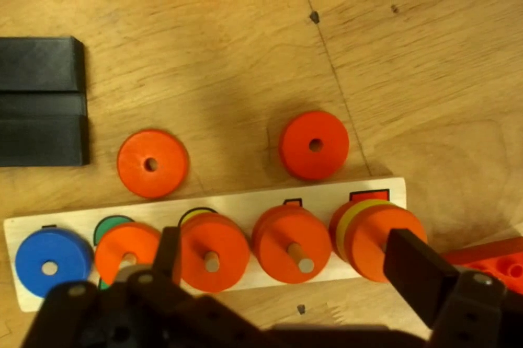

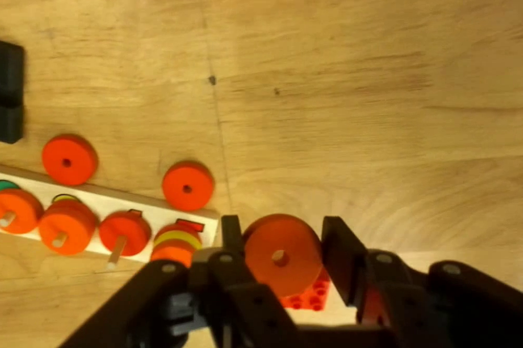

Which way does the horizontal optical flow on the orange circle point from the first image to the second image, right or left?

Left

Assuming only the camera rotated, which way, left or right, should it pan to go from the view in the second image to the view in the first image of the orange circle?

Left

